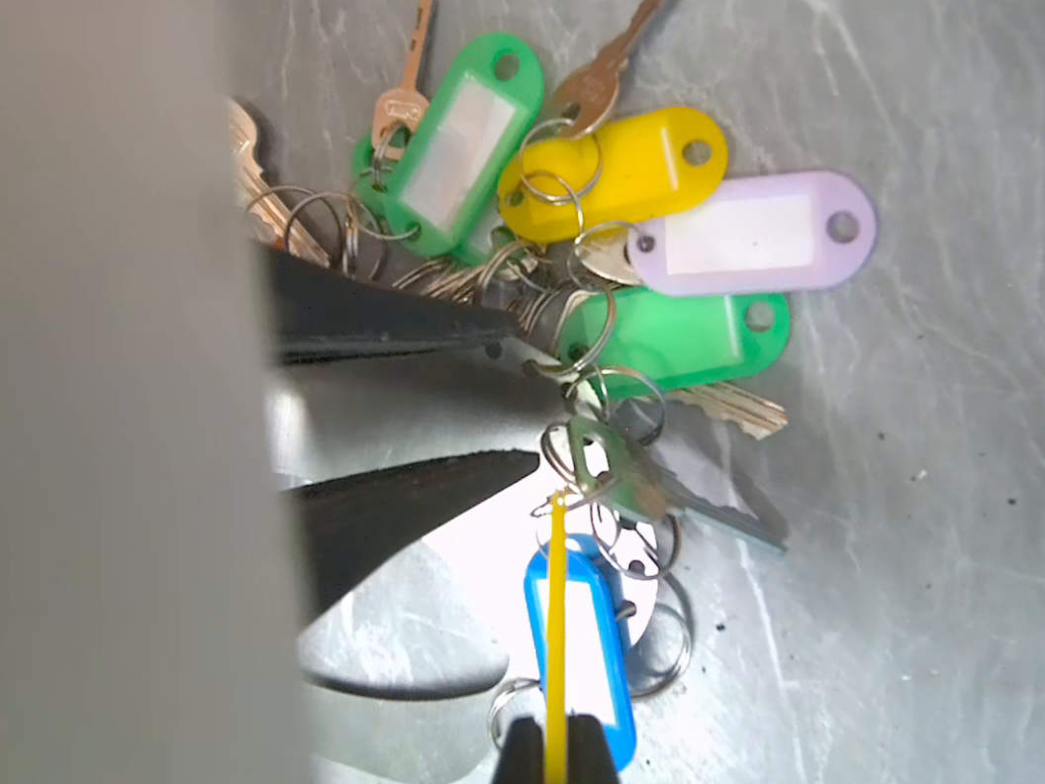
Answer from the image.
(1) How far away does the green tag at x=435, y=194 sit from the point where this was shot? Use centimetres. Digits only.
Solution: 15.2
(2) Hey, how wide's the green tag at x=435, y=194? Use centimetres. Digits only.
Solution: 2.1
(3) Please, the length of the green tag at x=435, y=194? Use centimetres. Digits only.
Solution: 4.8
